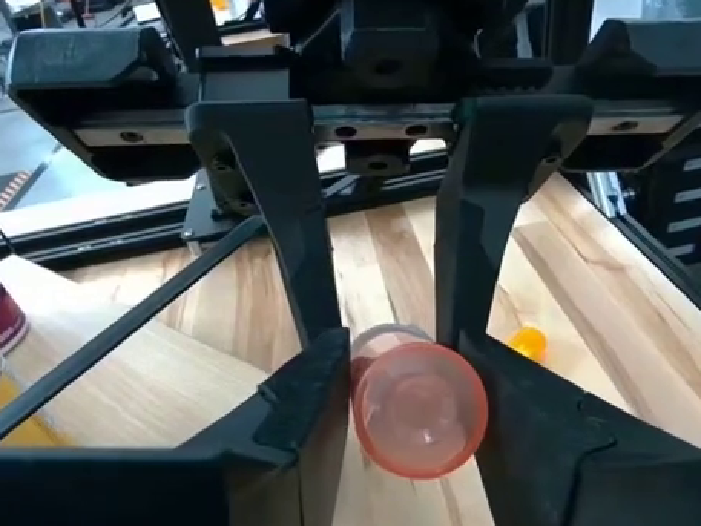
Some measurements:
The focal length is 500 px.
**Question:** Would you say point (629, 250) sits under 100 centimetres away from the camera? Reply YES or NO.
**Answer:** YES

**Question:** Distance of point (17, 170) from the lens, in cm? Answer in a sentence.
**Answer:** Point (17, 170) sits 312.8 centimetres from the camera.

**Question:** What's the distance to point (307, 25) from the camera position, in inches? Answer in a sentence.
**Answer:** Relative to the camera, point (307, 25) sits at a depth of 5.3 inches.

